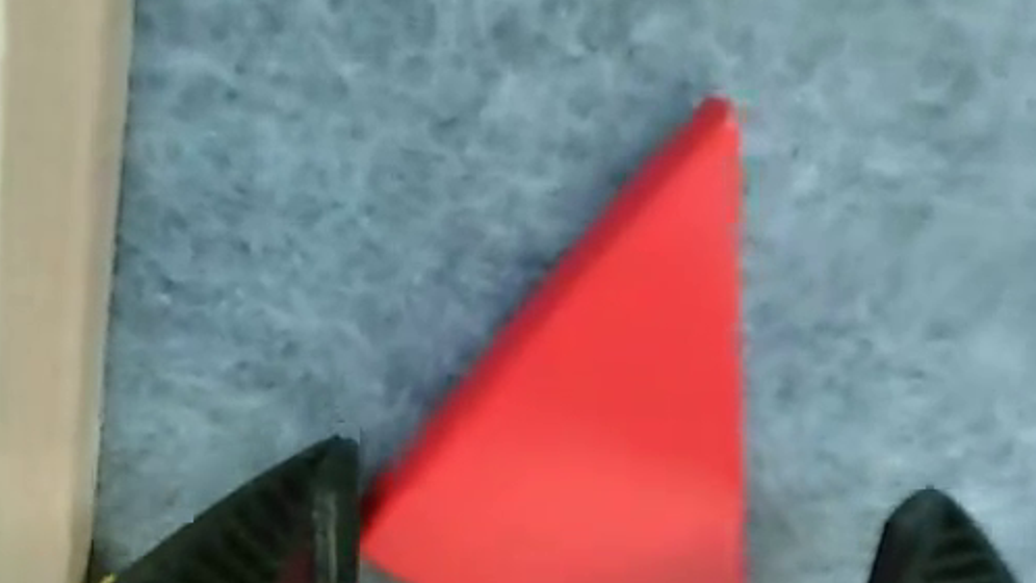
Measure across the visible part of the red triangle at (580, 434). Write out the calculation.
Actual size ≈ 3.8 cm
Endpoints: (414, 438), (741, 431)
Size in pixels = √((741 - 414)² + (438 - 431)²) = 327 px
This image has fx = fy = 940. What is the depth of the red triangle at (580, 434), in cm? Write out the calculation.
Distance = focal length × actual size / size in pixels = 940 × 3.8 / 327 = 10.9 cm
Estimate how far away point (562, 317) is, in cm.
10.3
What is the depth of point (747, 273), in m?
0.110
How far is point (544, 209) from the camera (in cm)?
10.8
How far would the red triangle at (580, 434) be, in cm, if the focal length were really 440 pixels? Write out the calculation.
Distance = focal length × actual size / size in pixels = 440 × 3.8 / 327 = 5.1 cm
